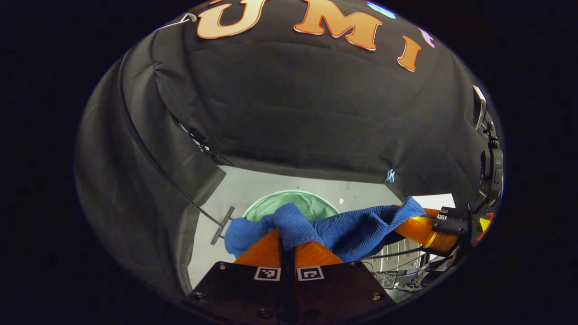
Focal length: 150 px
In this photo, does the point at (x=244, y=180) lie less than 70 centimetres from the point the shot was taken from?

no

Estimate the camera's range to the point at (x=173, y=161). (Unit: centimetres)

66.1

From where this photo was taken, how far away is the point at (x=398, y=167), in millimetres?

885

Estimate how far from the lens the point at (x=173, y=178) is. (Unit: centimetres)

67.8

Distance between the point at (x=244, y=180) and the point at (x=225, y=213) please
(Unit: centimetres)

31.1

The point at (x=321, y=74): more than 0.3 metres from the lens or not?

yes

